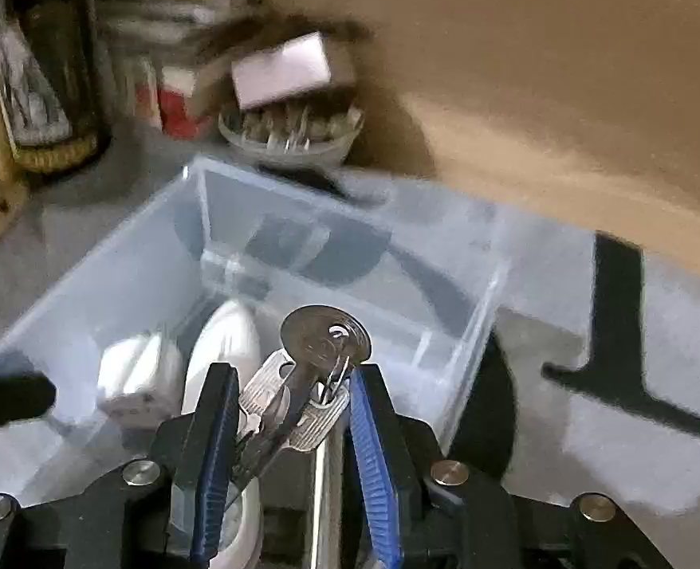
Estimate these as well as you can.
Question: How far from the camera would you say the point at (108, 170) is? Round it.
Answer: 12 inches

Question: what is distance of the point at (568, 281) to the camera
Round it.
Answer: 12 inches

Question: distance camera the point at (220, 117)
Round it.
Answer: 13 inches

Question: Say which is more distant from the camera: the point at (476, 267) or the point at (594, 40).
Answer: the point at (594, 40)

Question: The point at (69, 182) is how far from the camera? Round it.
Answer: 12 inches

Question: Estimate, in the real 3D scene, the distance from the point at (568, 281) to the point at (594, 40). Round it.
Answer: 7 inches

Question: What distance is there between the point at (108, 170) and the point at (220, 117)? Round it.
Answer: 4 inches

